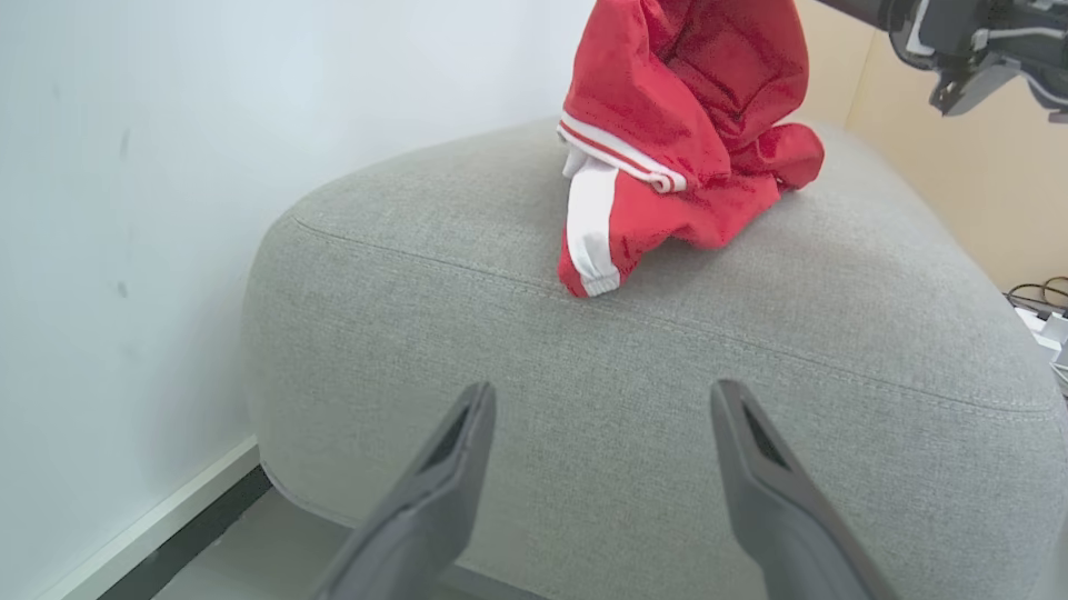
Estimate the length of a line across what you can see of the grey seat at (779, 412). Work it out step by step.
Real size ≈ 51.7 cm
Opposite edges: (247, 395), (1067, 422)
Apparent size = √((1067 − 247)² + (422 − 395)²) = 820 px
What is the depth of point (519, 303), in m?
0.320
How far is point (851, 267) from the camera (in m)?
0.353
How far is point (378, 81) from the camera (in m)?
0.556
